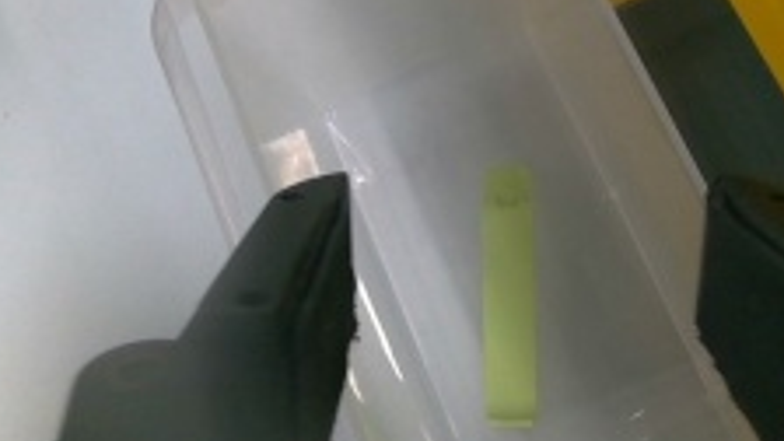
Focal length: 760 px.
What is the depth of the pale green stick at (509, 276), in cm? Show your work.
Actual size: about 6.5 cm
Opposite edges: (507, 166), (512, 425)
Size in the image = sqrt((512 - 507)^2 + (425 - 166)^2) = 259 px
Depth = focal length * actual size / size in the image = 760 * 6.5 / 259 = 19.1 cm
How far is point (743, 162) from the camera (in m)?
0.218
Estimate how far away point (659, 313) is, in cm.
22.0
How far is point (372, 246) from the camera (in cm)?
23.0
